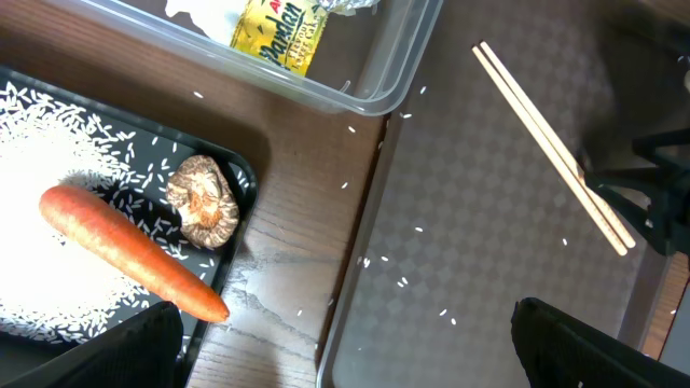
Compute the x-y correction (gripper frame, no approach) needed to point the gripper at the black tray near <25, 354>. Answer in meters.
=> 0.22 m left and 0.13 m down.
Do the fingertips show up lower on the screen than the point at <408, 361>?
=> No.
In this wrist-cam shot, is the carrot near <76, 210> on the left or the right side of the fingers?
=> Left.
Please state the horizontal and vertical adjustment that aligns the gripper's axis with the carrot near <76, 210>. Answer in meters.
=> 0.16 m left and 0.03 m down.
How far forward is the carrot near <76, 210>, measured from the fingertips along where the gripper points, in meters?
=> 0.11 m.
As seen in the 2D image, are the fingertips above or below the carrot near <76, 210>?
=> Below.
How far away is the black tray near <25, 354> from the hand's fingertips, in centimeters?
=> 27 cm.
